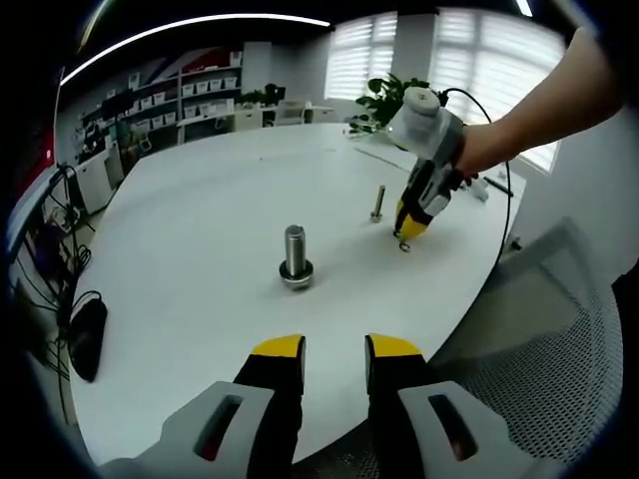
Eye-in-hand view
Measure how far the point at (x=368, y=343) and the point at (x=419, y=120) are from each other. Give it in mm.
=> Roughly 197 mm.
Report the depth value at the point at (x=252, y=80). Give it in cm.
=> It's 396 cm away.
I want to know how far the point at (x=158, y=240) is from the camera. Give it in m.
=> About 0.26 m from the camera.
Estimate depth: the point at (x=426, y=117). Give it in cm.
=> 16 cm or so.
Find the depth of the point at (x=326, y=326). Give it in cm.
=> The depth is 19 cm.
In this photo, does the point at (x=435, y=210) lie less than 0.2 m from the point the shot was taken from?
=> No.
